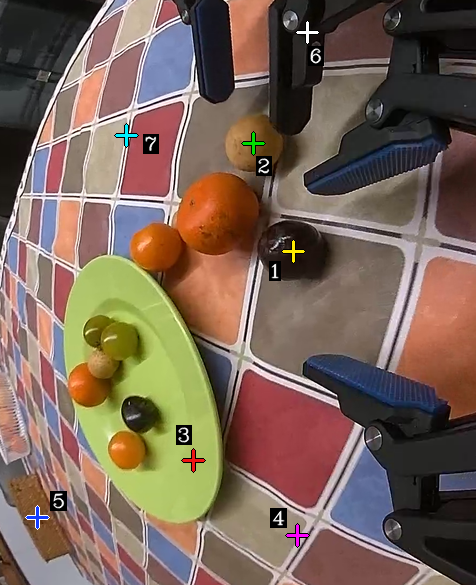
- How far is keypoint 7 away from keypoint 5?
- approximately 92.6 centimeters
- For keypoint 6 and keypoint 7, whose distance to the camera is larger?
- keypoint 7
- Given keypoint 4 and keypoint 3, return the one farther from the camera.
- keypoint 3
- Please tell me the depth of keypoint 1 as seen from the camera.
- approximately 13.3 centimeters
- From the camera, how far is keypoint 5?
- approximately 61.1 centimeters
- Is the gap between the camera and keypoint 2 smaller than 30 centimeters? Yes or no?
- yes
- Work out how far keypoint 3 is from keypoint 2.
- approximately 19.0 centimeters
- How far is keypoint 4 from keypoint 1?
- approximately 16.9 centimeters
